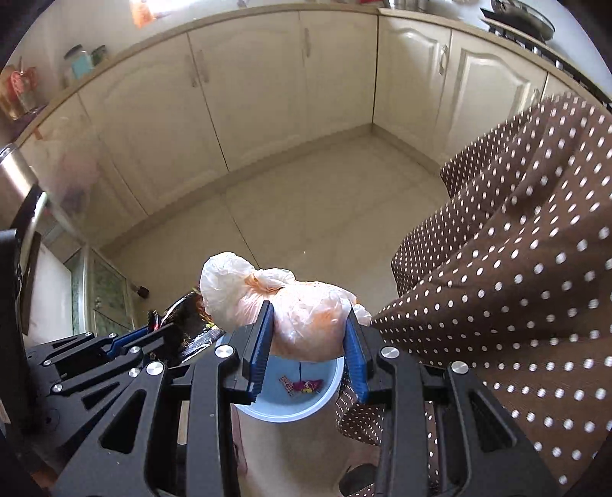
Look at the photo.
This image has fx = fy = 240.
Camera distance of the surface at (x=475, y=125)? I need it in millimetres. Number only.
671
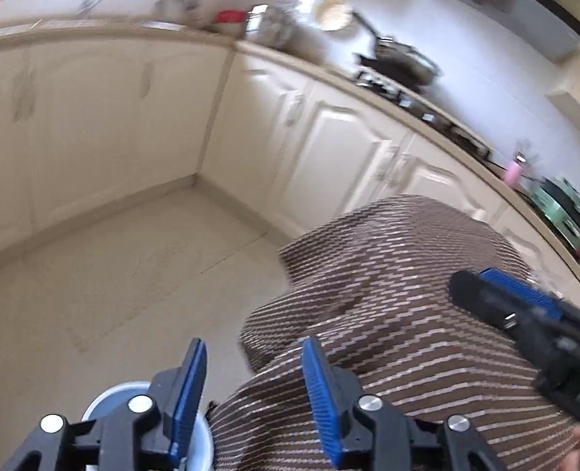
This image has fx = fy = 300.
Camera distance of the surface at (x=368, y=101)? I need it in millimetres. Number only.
975
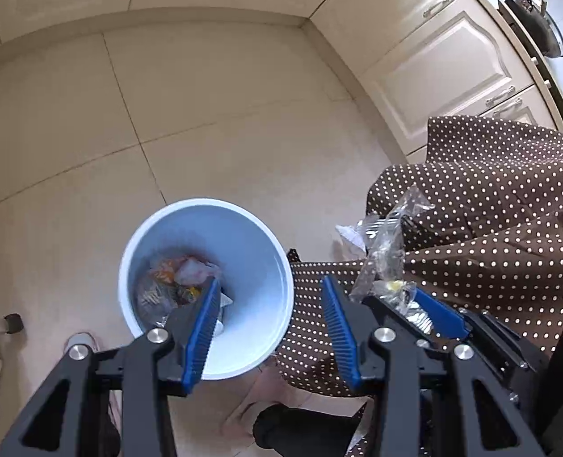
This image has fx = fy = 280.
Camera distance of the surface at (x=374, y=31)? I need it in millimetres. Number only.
888
